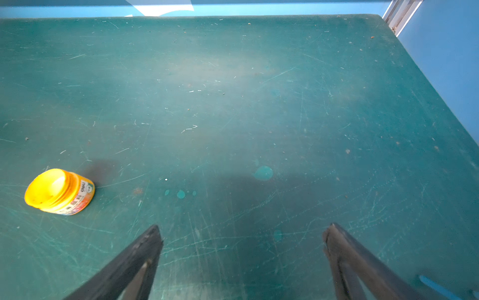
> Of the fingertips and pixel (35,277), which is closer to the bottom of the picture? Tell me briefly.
Pixel (35,277) is closer to the bottom edge than the fingertips.
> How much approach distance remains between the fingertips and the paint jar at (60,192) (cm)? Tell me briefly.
Around 4.7 cm to go.
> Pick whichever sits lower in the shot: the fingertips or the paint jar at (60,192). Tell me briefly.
In the shot, the fingertips appear lower than the paint jar at (60,192).
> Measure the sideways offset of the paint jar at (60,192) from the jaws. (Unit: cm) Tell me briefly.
That's 15.6 cm to the left.
